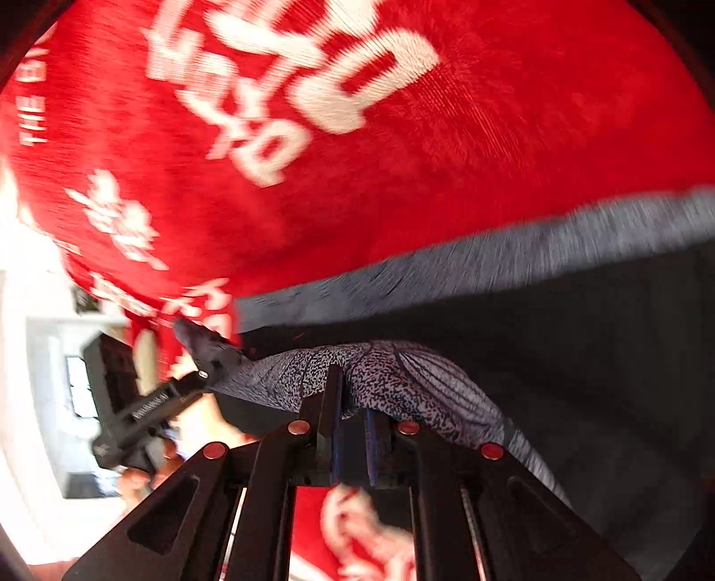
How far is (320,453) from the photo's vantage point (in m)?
0.068

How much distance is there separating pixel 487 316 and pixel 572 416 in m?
0.072

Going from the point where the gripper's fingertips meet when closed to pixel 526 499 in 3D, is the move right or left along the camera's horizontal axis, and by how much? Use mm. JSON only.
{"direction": "right", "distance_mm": 43}

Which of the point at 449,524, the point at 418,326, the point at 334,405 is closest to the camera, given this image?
the point at 449,524

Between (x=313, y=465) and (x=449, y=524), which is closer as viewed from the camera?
(x=449, y=524)

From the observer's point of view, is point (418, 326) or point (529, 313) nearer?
point (529, 313)

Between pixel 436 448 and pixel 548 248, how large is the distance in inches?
4.38

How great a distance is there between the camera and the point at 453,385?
0.109 meters

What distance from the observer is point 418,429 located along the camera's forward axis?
0.246 feet

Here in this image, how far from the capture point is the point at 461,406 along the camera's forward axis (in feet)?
0.341

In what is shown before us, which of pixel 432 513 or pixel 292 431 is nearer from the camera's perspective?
pixel 432 513

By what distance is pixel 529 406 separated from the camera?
0.109 meters

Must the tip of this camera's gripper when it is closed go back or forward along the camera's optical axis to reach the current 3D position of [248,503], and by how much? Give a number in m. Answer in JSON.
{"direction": "back", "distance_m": 0.084}

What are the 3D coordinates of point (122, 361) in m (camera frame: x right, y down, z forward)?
(-0.216, 0.054, 0.192)

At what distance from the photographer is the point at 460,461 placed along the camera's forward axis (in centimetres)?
6.2

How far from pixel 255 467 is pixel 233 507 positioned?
14 mm

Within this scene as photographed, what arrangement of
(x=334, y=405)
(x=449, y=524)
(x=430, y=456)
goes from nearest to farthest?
(x=449, y=524)
(x=430, y=456)
(x=334, y=405)

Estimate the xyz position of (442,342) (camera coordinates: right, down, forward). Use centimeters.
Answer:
(5.3, 2.1, 14.9)

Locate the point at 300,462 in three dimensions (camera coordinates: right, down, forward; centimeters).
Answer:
(-1.3, 4.4, 6.8)

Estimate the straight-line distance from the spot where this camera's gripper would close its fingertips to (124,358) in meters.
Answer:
0.233

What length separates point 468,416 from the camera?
0.333ft

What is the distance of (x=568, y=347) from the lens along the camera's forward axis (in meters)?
0.099

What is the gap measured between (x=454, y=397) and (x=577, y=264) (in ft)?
0.291

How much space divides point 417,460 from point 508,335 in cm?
9.2

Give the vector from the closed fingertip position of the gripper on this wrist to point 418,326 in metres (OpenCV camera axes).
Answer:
(0.041, -0.024, 0.032)

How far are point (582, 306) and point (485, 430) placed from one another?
0.074 m

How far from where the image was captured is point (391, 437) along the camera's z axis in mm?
75
